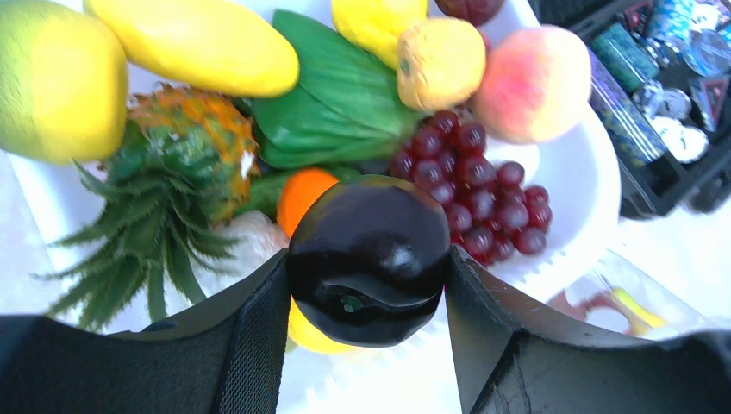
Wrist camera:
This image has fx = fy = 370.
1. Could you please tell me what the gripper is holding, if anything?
A dark, round, shiny fruit
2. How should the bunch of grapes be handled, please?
Gently, to avoid crushing them
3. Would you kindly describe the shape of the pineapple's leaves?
Long, narrow and pointed
4. Are the camera and the spot at (662, 166) less than 0.27 m apart?
No.
5. Who is nearer to the camera, the spot at (321, 177) or the spot at (371, 233)?
The spot at (371, 233).
